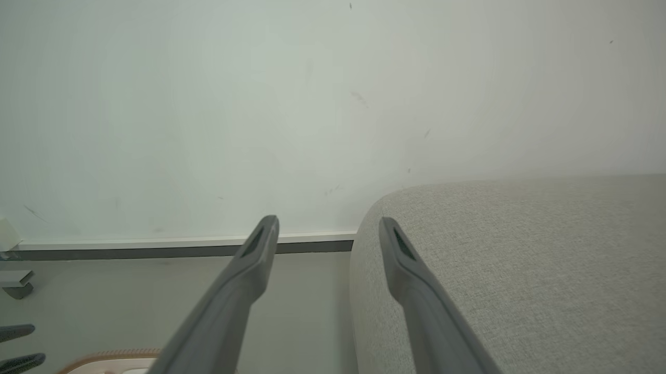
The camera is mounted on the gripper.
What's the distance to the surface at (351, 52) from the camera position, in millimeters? It's roughly 526 millimeters from the lens.
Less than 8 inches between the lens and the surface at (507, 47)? No
